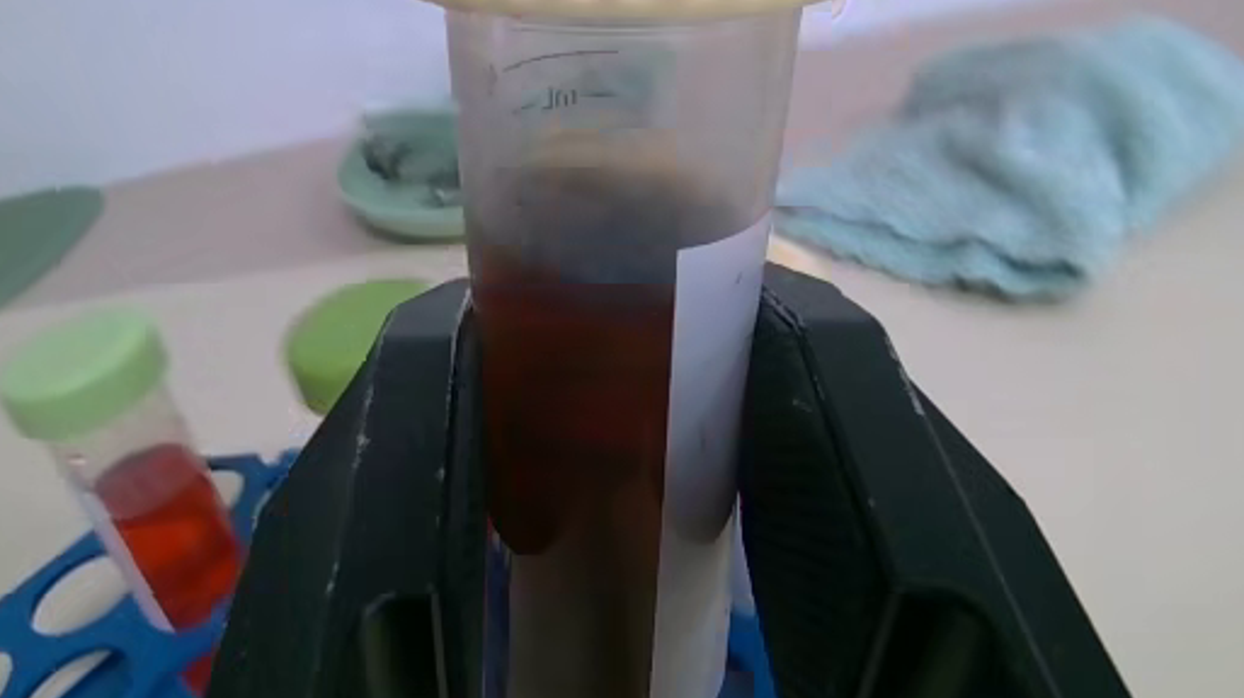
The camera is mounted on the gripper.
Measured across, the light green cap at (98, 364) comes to 0.03 m.
